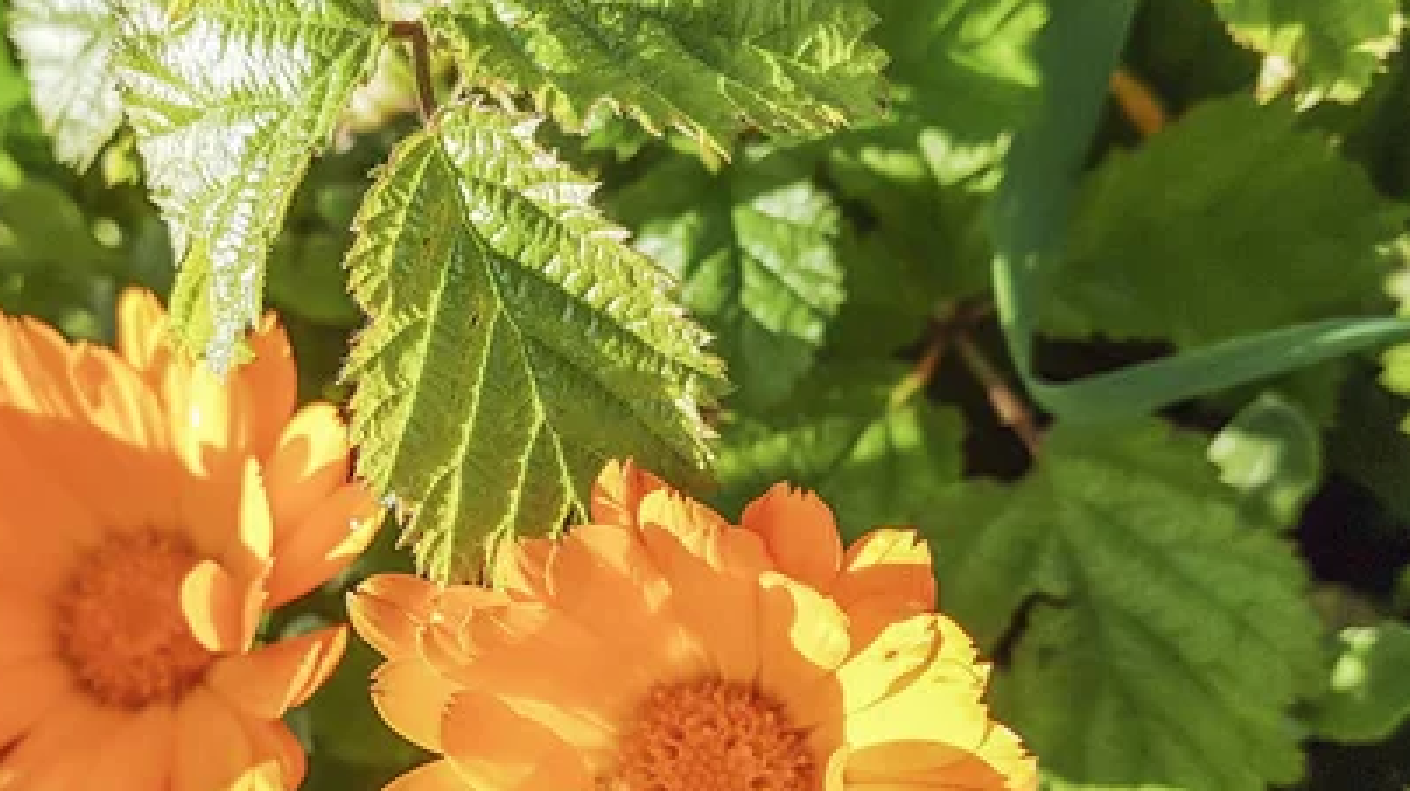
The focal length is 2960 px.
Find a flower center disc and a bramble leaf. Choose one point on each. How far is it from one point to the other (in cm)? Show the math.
Flower center disc: pixel (715, 785), depth ≈ 23.1 cm
Bramble leaf: pixel (509, 341), depth ≈ 22.4 cm
Difference in the image plane ≈ 3.8 cm
Depth difference = 23.1 - 22.4 = 0.7 cm
Straight-line distance = sqrt(difference in the image plane^2 + depth difference^2) = sqrt(3.8^2 + 0.7^2) = 3.9 cm
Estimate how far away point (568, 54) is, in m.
0.216
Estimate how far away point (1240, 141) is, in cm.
25.5
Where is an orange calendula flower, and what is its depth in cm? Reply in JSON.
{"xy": [12, 652], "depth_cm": 25.7}
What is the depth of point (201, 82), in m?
0.224
